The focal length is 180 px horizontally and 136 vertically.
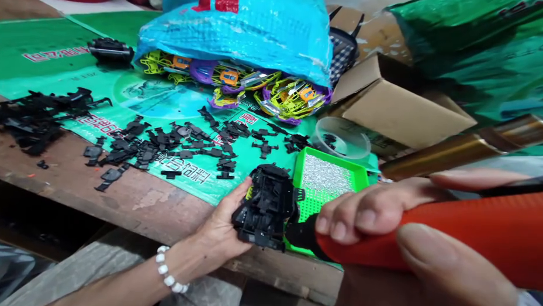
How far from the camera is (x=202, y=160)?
1.008 feet

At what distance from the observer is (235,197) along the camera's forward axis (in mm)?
234

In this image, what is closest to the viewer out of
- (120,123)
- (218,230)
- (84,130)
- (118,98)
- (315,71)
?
(218,230)

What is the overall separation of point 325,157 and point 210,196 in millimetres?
263

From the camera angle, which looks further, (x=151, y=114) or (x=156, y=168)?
(x=151, y=114)

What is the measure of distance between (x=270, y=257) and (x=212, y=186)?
158mm

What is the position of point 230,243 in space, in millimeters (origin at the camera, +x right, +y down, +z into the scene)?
(-45, 133, 196)

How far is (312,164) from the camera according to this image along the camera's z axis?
15.62 inches

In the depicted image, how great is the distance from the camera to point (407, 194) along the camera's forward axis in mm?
106

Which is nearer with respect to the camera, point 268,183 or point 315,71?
point 268,183

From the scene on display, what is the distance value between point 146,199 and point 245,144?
21.6 cm

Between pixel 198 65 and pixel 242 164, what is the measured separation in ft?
0.95

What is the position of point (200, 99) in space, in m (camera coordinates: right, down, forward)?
(-0.167, -0.166, 0.409)

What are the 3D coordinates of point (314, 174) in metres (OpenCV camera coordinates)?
(0.082, 0.056, 0.383)

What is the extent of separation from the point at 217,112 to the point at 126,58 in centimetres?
29.0

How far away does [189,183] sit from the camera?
0.27m

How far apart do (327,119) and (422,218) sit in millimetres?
432

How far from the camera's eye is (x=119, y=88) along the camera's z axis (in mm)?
331

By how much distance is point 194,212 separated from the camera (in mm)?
253

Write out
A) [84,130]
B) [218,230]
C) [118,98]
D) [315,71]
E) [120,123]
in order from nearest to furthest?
1. [218,230]
2. [84,130]
3. [120,123]
4. [118,98]
5. [315,71]

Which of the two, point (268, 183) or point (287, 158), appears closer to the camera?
point (268, 183)

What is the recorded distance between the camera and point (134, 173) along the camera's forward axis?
248 millimetres

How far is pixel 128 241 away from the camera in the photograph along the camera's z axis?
333 millimetres
